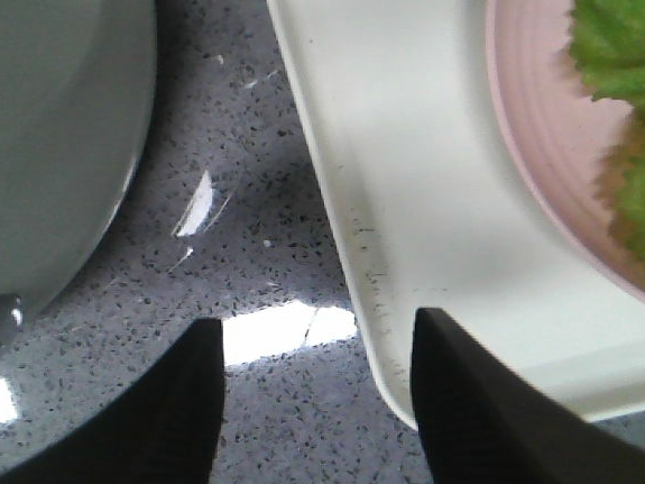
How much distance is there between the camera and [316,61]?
19.3 cm

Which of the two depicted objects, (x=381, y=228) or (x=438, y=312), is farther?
(x=381, y=228)

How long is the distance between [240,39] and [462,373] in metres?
0.15

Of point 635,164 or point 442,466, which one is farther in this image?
point 635,164

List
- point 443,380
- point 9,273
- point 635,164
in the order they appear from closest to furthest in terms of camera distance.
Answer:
point 443,380
point 635,164
point 9,273

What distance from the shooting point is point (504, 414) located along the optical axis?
77 millimetres

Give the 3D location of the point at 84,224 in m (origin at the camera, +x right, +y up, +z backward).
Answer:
(-0.084, 0.006, -0.195)

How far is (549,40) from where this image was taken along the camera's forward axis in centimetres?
17.3

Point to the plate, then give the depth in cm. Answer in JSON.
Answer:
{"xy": [540, 144], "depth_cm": 17.8}

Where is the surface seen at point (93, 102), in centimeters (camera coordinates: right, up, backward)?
(-8.1, 4.9, -19.3)

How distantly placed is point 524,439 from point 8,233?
190 mm

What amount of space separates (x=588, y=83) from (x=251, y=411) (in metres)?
0.17

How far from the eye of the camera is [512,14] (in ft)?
0.44

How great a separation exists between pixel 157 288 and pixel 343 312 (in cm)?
7.5

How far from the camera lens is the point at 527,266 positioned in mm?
195

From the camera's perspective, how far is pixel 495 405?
79 millimetres

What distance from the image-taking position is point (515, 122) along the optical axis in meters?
0.18

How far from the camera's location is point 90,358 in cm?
22.6
